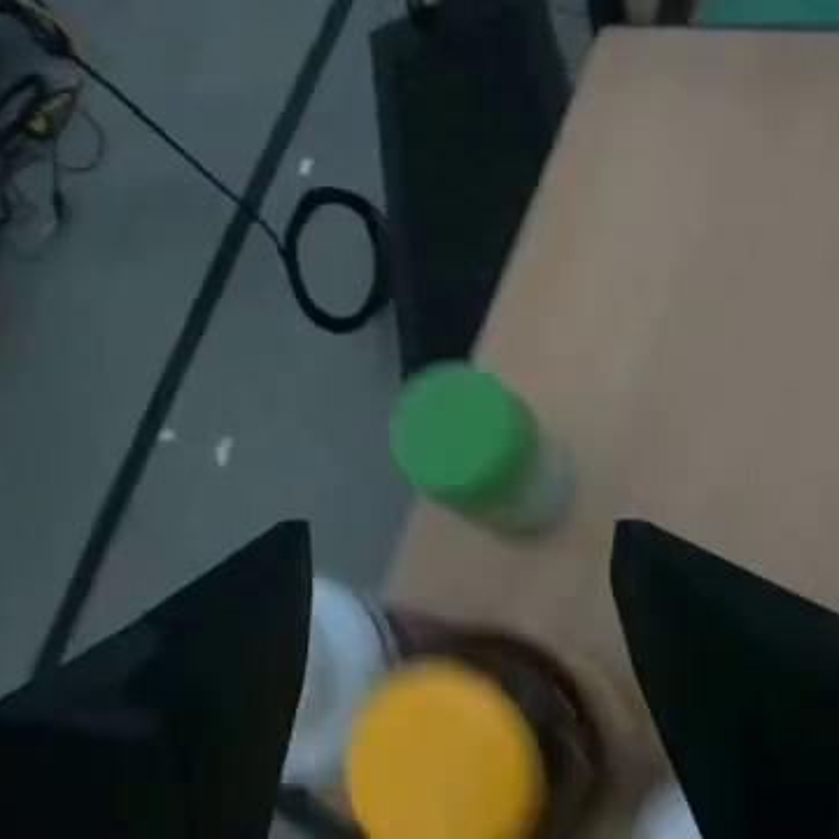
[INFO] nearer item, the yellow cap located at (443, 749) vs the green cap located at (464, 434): the yellow cap
